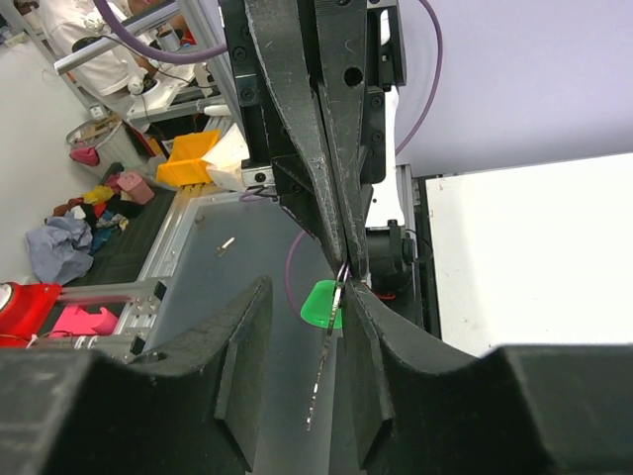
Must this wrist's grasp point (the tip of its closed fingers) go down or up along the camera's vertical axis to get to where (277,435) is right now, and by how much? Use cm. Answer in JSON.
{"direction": "down", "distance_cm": 26.4}

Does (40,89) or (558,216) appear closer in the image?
(558,216)

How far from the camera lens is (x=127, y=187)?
7.793 feet

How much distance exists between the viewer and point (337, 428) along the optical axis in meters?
0.532

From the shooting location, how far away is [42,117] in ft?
7.434

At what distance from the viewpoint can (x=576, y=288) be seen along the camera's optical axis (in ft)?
1.851

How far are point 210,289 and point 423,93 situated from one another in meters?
0.541

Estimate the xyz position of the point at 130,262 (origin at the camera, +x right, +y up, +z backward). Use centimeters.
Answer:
(-100.2, -14.5, -210.7)

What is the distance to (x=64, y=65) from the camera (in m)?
0.710

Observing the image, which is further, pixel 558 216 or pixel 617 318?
pixel 558 216

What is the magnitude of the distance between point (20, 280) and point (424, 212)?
2187mm

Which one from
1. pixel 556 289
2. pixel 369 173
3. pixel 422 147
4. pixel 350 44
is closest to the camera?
pixel 350 44

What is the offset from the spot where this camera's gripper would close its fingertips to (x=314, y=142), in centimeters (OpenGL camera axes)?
(0.3, 5.5, -0.1)

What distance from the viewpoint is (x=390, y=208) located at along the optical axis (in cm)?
54.4

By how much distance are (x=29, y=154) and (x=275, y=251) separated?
2107 millimetres

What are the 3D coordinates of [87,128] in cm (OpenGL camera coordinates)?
(-145.9, 69.4, -248.0)

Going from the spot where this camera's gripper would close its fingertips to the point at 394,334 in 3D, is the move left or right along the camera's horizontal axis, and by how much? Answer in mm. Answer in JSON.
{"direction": "right", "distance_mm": 21}

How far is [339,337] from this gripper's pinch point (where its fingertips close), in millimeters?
491

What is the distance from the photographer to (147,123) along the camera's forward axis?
53.50 inches

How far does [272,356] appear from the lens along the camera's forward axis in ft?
2.068

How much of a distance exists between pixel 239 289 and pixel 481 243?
44.1 centimetres

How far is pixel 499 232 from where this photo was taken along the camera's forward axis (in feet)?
2.177

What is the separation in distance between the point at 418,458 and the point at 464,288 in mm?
599

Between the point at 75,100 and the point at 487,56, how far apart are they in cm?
269.9

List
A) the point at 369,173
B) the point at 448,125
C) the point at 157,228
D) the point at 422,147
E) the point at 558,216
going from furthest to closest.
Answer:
the point at 157,228 → the point at 422,147 → the point at 448,125 → the point at 558,216 → the point at 369,173

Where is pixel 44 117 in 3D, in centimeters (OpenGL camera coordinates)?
(-160.1, 70.4, -228.0)

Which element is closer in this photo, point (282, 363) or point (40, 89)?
point (282, 363)
